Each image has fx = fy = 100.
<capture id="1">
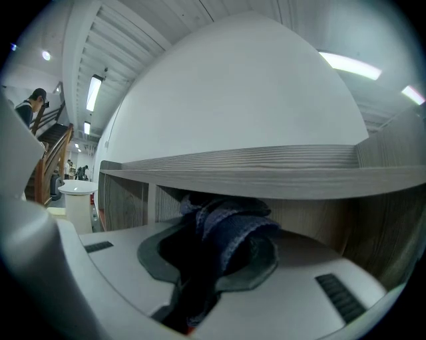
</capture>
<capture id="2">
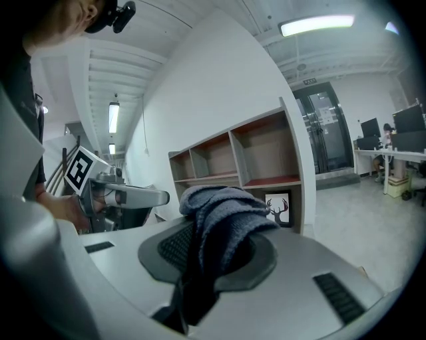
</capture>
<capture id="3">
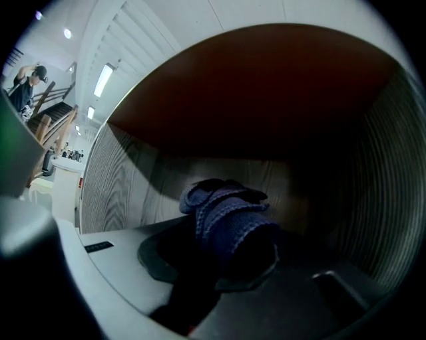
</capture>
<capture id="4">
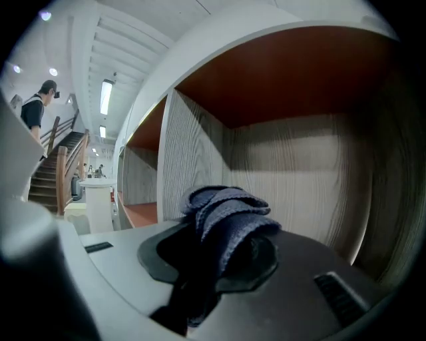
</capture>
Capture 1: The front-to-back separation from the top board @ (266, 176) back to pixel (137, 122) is 449 mm.
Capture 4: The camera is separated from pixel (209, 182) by 136 mm.
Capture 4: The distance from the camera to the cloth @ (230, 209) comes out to 77 mm.
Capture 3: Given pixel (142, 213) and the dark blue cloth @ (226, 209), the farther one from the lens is pixel (142, 213).
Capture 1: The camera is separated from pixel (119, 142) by 628 mm.
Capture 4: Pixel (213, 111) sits 139 mm from the camera.
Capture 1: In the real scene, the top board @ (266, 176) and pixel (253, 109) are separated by 208 mm, point to point.
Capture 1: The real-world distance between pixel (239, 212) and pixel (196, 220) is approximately 39 mm.
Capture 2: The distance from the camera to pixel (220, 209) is 80 mm.
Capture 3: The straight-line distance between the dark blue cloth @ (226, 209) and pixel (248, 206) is 18 mm.
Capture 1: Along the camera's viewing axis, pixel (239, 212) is 72 mm out.
